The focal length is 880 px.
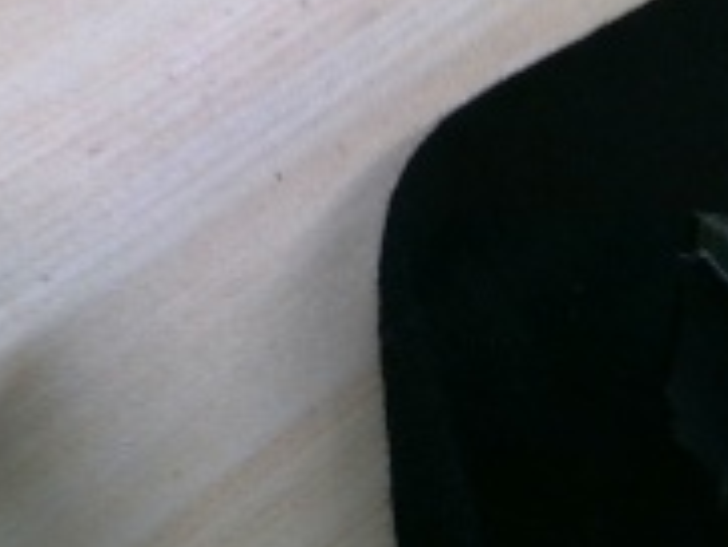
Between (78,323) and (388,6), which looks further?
(388,6)

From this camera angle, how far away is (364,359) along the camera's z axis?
0.113 metres

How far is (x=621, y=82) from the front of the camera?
12.8 cm

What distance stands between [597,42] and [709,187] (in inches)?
1.05

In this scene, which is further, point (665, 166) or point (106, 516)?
point (665, 166)

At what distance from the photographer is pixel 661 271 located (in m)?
0.105

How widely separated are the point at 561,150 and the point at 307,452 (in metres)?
0.053

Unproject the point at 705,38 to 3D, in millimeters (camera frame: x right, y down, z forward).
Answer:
(48, -34, 132)

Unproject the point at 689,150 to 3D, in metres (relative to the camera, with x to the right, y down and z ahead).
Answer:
(0.043, -0.017, 0.125)

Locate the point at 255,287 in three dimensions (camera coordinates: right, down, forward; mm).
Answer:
(-14, 2, 114)

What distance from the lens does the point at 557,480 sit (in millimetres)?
96

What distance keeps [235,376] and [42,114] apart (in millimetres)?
46

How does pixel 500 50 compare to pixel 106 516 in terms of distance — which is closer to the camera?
pixel 106 516

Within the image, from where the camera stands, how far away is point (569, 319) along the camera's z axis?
0.334ft

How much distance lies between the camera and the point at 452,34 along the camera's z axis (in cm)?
13.0

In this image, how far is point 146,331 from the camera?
110 millimetres

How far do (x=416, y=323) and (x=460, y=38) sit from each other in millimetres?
48

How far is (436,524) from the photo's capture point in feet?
0.311

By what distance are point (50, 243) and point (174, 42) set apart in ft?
0.115

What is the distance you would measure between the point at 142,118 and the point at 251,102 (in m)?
0.016

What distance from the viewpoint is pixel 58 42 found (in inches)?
4.74
